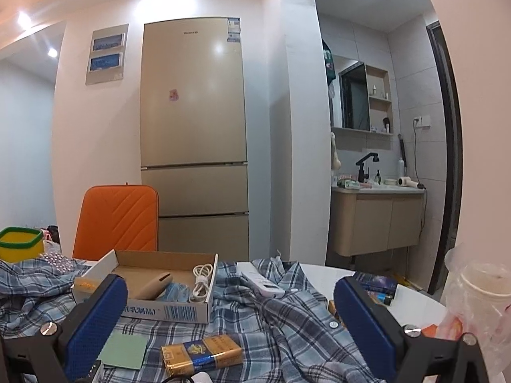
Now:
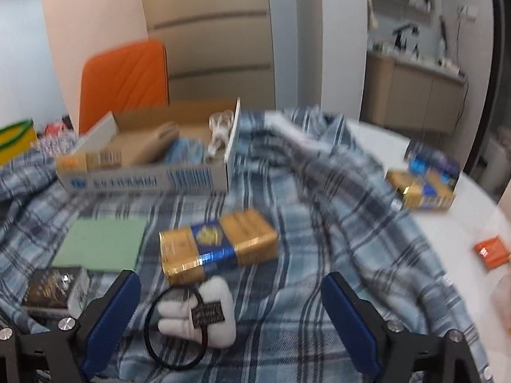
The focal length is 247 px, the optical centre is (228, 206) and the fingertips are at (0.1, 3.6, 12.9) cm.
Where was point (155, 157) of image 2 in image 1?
[153, 295]
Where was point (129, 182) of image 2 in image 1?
[134, 310]
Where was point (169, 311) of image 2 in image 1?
out of view
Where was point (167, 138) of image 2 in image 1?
[164, 283]
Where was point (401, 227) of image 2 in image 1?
[335, 338]
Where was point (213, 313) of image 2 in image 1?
out of view
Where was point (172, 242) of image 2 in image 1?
[170, 352]
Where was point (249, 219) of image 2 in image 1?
[223, 340]
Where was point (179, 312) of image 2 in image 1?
out of view
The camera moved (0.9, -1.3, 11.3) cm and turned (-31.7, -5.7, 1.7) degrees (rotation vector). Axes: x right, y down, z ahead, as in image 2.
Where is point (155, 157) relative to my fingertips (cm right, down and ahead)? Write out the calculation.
Same point in image 1: (153, 295)
Lens distortion: small
Corrected for the turn = (153, 295) rotated by (31.7, 5.7, -1.7) degrees = (183, 155)
Shift in x = 183 - 155 = 28 px
Pixels from centre = 183 - 228 = -45 px
Depth = (focal length * move right - pixels from centre * move ahead) / shift = (247 * 0.9 - (-45) * 11.3) / 28 = (222.3 - (-508.5)) / 28 = 730.8 / 28 = 26.1 cm
Right of the camera: about -8.1 cm
Down from the camera: about -5.3 cm
Offset = (right, down, depth) - fingertips = (-8.1, -5.3, 26.1) - (0.1, 3.6, 12.9) = (-8.2, -8.9, 13.2) cm
Between the fingers? no
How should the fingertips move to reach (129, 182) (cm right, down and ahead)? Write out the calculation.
Same point in image 1: (134, 310)
Lens distortion: too large to triangulate
Depth: about 27.6 cm
Right of the camera: about -11.7 cm
Down from the camera: about -2.8 cm
Offset = (right, down, depth) - fingertips = (-11.7, -2.8, 27.6) - (0.1, 3.6, 12.9) = (-11.8, -6.4, 14.7) cm
Between the fingers? no
